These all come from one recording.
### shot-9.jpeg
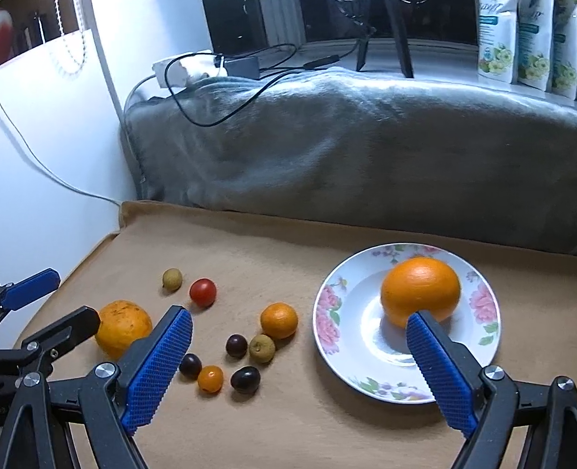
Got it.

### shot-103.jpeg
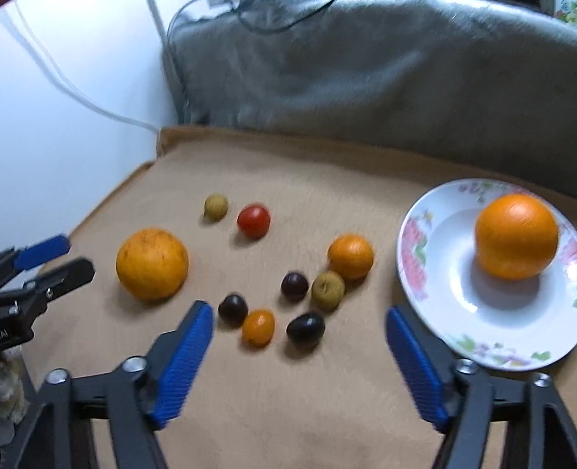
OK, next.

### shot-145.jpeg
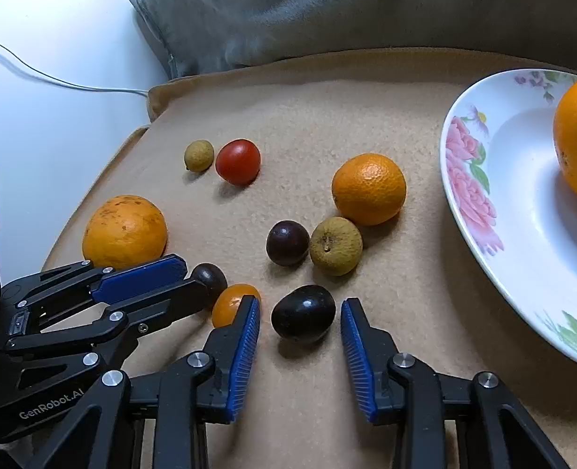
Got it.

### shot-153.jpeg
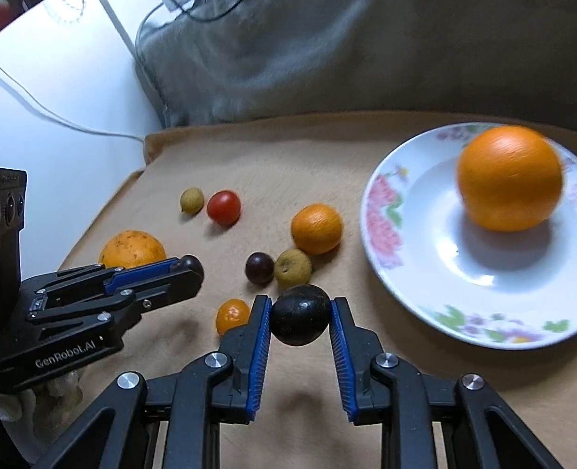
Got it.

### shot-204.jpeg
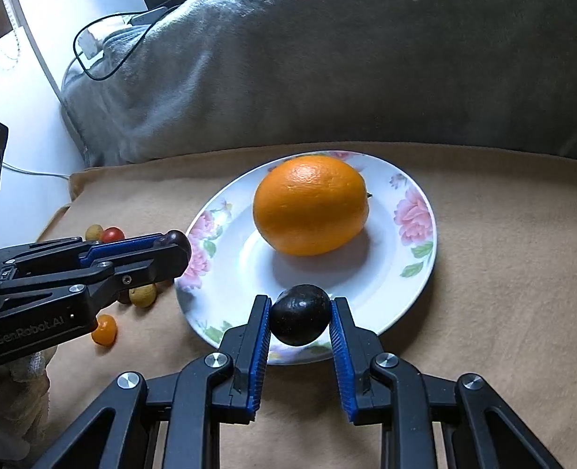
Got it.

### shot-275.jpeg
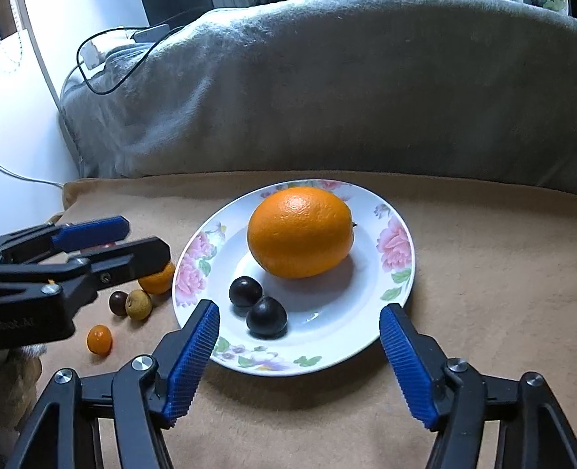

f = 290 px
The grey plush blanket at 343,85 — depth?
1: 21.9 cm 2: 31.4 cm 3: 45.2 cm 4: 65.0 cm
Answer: 1
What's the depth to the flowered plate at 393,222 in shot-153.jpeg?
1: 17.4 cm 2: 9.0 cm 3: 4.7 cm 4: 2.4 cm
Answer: 1
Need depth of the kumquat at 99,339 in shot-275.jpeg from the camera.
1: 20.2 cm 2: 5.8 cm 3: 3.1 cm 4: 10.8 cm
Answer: 1
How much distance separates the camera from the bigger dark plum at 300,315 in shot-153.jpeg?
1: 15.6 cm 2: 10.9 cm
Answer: 2
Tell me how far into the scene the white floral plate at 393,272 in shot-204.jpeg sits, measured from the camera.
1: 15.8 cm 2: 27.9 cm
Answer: 1
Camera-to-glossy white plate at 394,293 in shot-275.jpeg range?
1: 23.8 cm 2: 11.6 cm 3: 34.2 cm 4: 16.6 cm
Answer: 4
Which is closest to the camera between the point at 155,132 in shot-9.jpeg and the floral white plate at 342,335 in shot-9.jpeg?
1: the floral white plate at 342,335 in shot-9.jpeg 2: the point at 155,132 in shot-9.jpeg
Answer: 1
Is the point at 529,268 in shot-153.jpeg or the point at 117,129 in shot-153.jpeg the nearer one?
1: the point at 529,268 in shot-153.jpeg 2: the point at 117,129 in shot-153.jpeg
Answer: 1
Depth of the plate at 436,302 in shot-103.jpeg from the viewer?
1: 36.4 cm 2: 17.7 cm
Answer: 2
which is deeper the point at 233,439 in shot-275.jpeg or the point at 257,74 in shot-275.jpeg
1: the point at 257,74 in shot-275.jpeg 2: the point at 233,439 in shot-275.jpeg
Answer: 1
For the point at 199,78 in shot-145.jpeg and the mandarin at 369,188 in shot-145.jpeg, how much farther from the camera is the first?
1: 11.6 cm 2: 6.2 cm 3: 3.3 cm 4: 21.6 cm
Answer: 4
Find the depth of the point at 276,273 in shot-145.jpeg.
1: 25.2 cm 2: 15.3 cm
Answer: 2
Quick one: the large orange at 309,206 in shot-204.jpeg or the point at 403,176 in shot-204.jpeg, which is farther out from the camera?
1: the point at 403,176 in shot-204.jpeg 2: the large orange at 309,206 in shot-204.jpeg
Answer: 1
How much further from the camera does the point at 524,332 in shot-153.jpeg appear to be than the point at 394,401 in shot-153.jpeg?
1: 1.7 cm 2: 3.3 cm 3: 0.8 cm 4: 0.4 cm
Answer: 2
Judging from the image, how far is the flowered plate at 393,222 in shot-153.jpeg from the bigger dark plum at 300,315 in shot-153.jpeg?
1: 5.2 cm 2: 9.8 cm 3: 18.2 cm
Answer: 2
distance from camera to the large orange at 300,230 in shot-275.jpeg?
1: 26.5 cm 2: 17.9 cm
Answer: 2
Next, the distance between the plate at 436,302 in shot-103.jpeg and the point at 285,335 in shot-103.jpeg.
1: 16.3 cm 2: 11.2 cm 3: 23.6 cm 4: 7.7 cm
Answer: 2
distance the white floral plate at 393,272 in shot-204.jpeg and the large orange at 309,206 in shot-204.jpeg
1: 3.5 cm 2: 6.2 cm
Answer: 2
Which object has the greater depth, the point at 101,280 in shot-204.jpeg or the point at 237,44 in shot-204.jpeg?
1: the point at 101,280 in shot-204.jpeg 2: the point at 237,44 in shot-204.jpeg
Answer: 2
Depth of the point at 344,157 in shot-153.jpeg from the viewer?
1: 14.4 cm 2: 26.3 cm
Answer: 2
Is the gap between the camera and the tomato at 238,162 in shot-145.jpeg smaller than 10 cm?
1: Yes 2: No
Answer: 2
